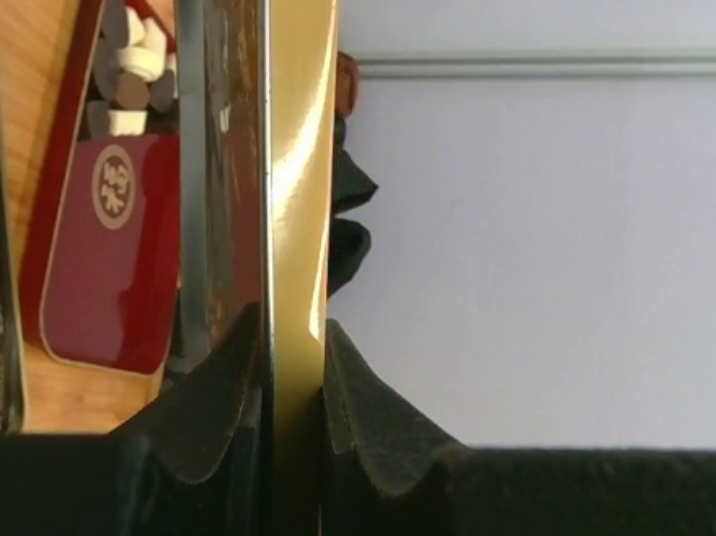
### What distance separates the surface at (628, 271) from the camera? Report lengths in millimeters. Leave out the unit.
875

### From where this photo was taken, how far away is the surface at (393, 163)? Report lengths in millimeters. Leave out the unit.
942

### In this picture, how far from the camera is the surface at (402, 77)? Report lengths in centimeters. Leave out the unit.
96.2

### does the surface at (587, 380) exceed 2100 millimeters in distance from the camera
no

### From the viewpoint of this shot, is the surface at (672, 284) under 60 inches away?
yes

